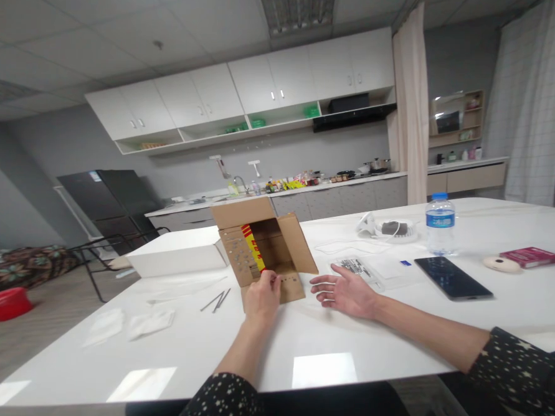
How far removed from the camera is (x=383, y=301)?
30.9 centimetres

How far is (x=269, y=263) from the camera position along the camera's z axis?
64.1 centimetres

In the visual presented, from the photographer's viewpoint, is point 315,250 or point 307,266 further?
point 315,250

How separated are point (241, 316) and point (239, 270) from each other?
0.14 m

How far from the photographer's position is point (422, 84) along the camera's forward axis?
1.57 metres

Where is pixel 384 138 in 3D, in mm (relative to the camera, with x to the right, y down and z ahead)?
(1384, -1197, 2426)

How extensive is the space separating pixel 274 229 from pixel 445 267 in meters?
0.54

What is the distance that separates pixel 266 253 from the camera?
66.3 cm

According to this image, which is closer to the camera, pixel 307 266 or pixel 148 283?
pixel 307 266

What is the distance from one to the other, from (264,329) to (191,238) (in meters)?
0.54

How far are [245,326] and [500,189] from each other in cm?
358.6

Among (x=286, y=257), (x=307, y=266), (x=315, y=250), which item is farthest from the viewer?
(x=315, y=250)

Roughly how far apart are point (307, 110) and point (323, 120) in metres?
0.27

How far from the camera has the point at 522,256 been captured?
0.38m

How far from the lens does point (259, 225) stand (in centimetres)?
67.9

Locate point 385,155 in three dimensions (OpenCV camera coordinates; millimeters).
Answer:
(1407, -910, 2420)

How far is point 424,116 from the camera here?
1.69m

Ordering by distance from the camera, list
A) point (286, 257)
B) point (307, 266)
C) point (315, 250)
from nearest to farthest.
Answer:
point (307, 266) < point (286, 257) < point (315, 250)

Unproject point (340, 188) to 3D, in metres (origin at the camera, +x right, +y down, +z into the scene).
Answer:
(0.741, -0.302, 2.230)

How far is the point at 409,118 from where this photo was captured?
6.039ft

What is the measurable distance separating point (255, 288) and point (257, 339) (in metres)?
0.12

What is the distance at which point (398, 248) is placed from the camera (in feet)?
1.88
